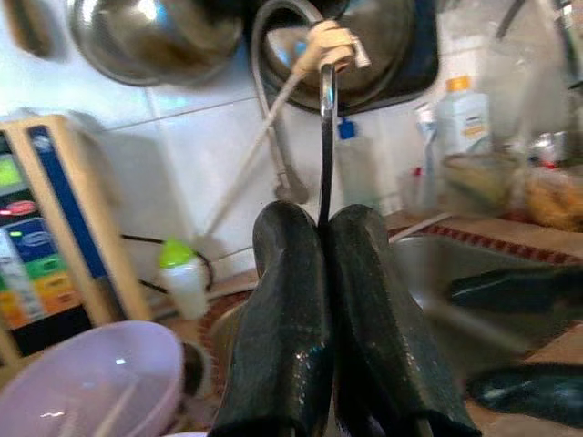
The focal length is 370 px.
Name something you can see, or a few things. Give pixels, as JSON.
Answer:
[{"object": "thin metal spoon handle", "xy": [324, 146]}]

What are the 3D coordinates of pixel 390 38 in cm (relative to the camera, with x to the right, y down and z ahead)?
(15.8, -29.0, 58.5)

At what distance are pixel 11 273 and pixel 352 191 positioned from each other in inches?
19.22

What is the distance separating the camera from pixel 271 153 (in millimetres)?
614

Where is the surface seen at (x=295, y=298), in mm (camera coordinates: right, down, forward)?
(1, 14, 65)

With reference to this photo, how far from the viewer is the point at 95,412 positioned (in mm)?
299

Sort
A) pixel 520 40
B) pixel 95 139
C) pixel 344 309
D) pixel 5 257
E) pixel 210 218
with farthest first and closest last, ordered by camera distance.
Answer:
1. pixel 520 40
2. pixel 210 218
3. pixel 95 139
4. pixel 5 257
5. pixel 344 309

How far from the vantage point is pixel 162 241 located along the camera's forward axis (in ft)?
1.844

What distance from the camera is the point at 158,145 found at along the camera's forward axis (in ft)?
1.813

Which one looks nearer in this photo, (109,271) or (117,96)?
(109,271)

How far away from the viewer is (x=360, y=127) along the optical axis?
69.0cm

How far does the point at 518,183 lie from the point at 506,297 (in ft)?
1.378

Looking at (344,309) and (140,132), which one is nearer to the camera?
(344,309)

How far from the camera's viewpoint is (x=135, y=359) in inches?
13.62

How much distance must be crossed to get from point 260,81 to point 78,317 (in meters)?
0.407

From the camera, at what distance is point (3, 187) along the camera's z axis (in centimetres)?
34.4

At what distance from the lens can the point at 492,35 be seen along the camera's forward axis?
2.385 feet

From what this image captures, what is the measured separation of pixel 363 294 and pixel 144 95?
1.825ft
